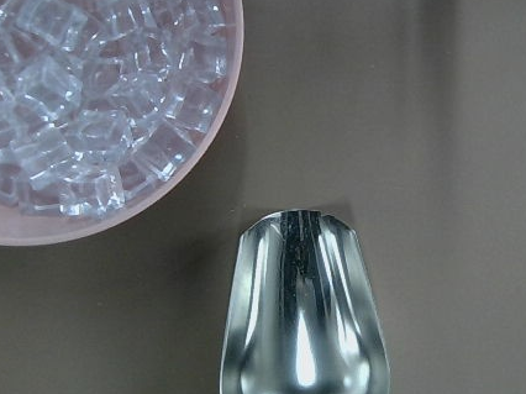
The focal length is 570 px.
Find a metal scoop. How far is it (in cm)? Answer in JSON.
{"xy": [304, 364], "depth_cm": 33.6}
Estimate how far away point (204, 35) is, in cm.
29.8
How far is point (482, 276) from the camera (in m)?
0.38
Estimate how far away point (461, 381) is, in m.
0.38
